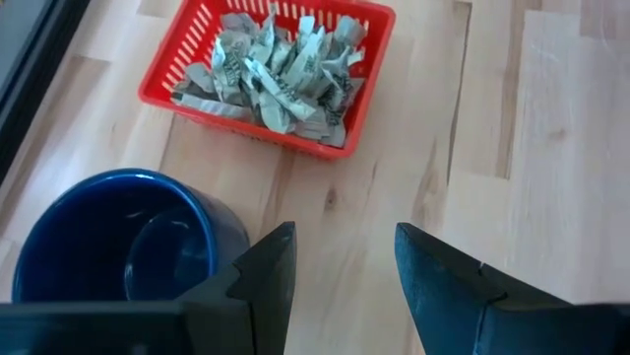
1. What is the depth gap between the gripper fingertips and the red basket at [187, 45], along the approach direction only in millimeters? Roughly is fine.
164 mm
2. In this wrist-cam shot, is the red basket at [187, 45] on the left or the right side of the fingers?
left
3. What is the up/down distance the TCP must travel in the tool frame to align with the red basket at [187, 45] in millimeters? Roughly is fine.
69 mm up
